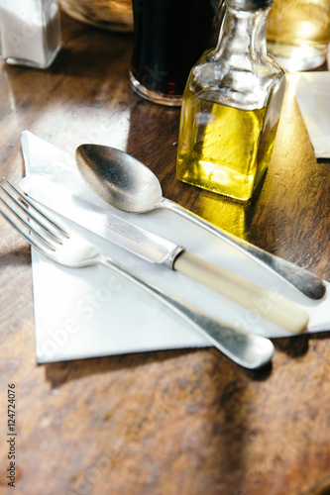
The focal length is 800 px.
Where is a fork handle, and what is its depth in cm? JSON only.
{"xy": [206, 325], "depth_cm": 45.3}
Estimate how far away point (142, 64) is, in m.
0.636
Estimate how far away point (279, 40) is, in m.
0.702
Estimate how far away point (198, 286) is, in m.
0.484
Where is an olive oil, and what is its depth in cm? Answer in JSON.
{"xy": [223, 147], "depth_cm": 53.7}
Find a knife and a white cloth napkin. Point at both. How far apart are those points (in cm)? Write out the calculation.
Knife: pixel (184, 262), depth ≈ 48.9 cm
White cloth napkin: pixel (118, 300), depth ≈ 47.3 cm
Offset across the image ≈ 4.6 cm
Depth offset = 48.9 − 47.3 = 1.6 cm
Total distance = √(offset across the image² + depth offset²) = √(4.6² + 1.6²) = 4.9 cm
